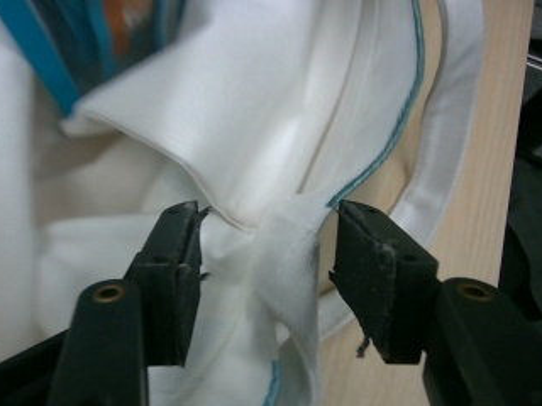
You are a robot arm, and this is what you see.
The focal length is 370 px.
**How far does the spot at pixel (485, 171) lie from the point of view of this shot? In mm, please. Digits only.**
230

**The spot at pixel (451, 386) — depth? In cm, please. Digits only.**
6.7

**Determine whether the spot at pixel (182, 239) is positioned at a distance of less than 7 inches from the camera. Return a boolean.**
True

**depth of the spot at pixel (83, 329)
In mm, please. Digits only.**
57

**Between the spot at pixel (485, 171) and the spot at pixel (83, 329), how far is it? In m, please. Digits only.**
0.237

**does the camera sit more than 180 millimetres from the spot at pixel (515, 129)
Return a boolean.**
True

